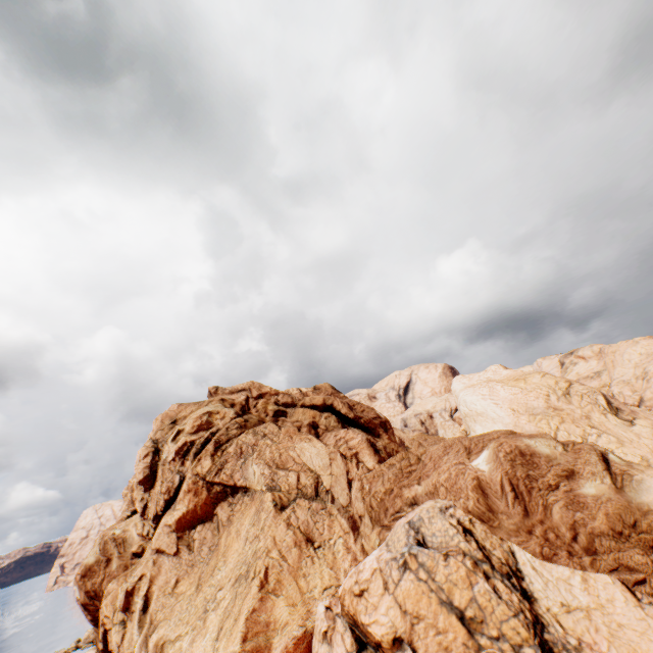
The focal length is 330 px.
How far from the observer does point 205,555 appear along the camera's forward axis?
2603cm

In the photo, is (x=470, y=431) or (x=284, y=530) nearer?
(x=284, y=530)

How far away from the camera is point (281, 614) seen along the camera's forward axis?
21.5m

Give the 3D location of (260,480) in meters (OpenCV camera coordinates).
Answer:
(-5.91, 13.78, 29.30)

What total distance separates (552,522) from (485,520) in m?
3.87

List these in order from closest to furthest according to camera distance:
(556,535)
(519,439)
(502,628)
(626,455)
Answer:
(502,628) < (556,535) < (519,439) < (626,455)

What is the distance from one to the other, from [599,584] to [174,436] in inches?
1313

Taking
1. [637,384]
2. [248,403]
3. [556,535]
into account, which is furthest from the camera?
[637,384]

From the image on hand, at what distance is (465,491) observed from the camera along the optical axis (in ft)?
75.0

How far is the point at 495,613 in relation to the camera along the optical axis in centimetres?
1736

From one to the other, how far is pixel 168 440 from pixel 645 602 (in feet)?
117

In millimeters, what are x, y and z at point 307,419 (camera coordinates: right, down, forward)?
(-2249, 11125, 38906)

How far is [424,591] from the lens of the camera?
61.3 ft

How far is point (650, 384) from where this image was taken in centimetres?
5362

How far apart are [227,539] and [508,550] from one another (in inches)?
810

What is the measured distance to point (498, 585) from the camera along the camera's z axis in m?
18.4

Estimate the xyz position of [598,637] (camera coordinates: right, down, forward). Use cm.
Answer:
(1388, 1586, 1667)

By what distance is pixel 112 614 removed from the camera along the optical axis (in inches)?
1037

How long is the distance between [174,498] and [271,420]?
12312 millimetres

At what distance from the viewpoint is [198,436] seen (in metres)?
32.0

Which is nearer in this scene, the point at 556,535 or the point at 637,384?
the point at 556,535

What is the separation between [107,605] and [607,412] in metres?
45.4

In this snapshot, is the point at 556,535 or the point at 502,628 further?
the point at 556,535
